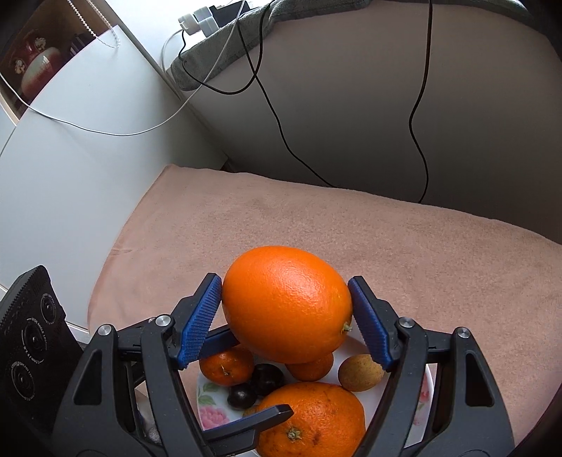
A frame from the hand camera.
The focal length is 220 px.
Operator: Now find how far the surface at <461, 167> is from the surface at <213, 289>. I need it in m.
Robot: 0.334 metres.
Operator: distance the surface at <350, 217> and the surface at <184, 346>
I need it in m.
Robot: 0.175 metres.
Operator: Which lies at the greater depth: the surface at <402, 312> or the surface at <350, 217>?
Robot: The surface at <350, 217>.
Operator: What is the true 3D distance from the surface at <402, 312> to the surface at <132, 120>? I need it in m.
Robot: 0.561 metres.
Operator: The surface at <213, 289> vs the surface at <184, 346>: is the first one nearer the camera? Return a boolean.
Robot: False
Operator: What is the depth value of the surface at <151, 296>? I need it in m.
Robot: 0.263 metres.
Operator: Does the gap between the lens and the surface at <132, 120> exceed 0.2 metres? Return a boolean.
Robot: True
